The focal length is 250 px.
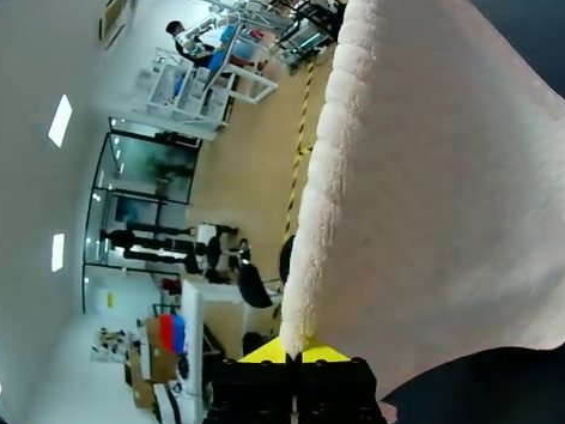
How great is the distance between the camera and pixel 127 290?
3637 millimetres

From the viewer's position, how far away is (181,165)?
13.543 ft

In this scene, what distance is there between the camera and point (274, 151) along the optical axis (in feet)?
7.380

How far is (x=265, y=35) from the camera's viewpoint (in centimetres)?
275.3

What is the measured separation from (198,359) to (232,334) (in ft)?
3.250

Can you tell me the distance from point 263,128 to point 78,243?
344.6 cm

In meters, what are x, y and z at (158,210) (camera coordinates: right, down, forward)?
(-2.106, -0.068, 3.967)

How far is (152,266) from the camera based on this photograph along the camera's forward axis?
12.710ft

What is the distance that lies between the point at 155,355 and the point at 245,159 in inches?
87.35

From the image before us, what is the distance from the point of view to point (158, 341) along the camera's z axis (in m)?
1.971

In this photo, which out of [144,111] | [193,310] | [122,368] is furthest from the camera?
[144,111]

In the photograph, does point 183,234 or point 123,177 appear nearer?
point 183,234

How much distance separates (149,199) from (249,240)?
8.213 feet

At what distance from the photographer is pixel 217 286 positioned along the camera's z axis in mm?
1635

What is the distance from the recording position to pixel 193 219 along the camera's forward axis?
3.912m

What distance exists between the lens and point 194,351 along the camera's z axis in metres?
1.308

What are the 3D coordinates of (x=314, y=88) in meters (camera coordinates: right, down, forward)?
(0.256, -1.047, 1.944)

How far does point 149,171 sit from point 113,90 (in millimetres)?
1594

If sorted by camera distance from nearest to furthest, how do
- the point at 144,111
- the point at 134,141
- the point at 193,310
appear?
the point at 193,310
the point at 144,111
the point at 134,141

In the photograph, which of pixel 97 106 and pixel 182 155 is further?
pixel 182 155

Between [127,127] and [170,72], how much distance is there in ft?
3.893

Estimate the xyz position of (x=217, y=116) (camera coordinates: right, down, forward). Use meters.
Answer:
(-0.944, -1.397, 3.433)

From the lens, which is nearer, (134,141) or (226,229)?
(226,229)
